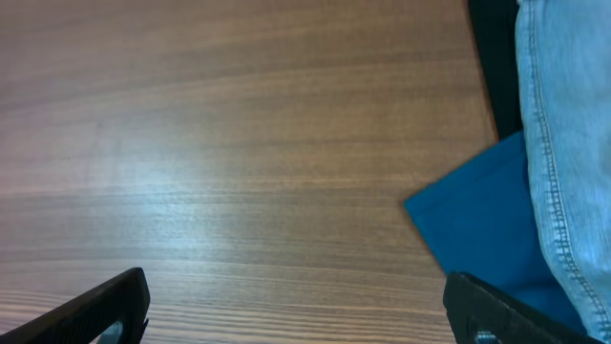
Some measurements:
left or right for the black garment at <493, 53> Right for the black garment at <493, 53>.
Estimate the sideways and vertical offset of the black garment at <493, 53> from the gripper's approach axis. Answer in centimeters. Right: 21 centimeters, up: 5 centimeters.
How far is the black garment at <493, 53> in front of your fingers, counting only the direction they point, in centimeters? 29 centimeters.
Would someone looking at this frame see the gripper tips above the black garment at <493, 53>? No.
